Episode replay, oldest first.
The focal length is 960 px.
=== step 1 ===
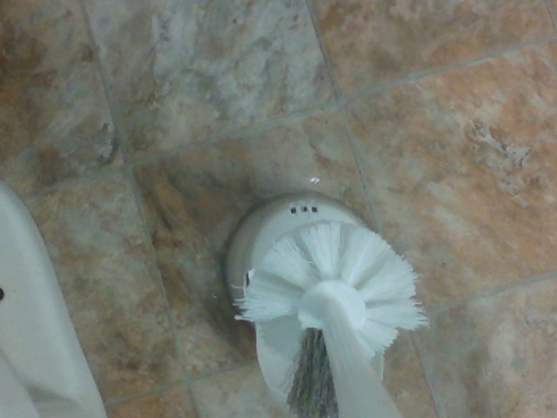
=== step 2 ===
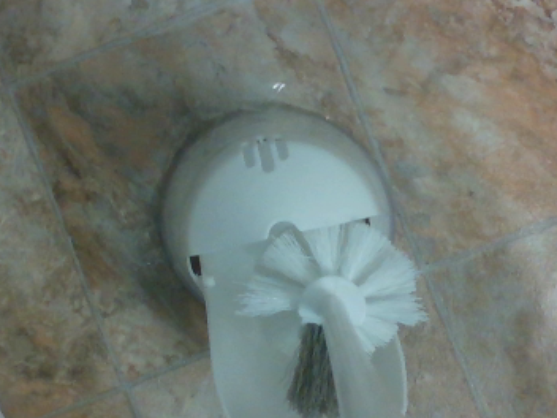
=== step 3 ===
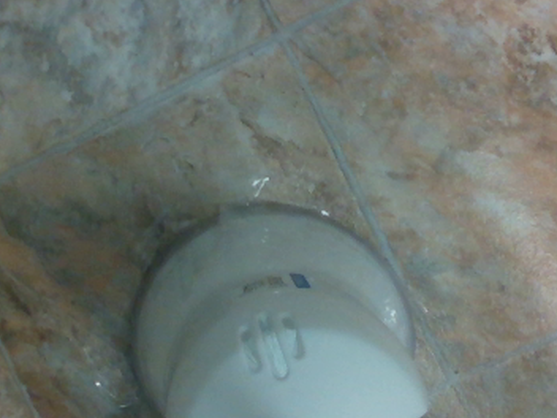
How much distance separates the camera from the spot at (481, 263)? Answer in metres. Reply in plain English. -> Somewhere near 0.488 m.
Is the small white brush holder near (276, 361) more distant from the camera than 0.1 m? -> Yes.
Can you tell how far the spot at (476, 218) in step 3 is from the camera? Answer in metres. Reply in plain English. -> Close to 0.485 m.
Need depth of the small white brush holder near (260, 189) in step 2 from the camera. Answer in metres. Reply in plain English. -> 0.408 m, roughly.
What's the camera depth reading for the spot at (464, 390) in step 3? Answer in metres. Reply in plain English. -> 0.496 m or so.
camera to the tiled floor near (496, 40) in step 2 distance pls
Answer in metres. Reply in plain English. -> 0.580 m or so.
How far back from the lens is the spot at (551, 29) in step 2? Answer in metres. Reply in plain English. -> It's roughly 0.581 m from the lens.
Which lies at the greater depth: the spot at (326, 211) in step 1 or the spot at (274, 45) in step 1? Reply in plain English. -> The spot at (274, 45) in step 1 is more distant.
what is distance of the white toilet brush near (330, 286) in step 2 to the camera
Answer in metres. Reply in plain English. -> Somewhere near 0.398 m.
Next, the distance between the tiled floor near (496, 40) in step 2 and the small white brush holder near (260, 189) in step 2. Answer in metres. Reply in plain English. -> Roughly 0.238 m.
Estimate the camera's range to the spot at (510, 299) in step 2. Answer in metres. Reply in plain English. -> Roughly 0.586 m from the viewpoint.
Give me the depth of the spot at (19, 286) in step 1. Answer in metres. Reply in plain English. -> It's roughly 0.814 m from the lens.
